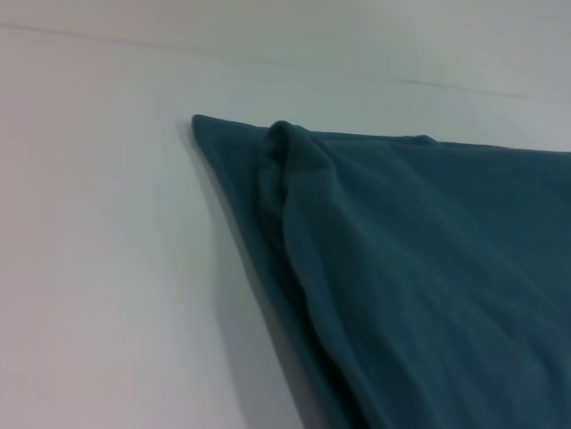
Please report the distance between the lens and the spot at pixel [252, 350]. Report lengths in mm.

232

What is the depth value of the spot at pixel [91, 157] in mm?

280

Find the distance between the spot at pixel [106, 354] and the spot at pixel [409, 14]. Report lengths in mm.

547

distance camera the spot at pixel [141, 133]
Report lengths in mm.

309

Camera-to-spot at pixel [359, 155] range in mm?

360

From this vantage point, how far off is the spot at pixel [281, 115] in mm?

375

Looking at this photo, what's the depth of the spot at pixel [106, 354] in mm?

208

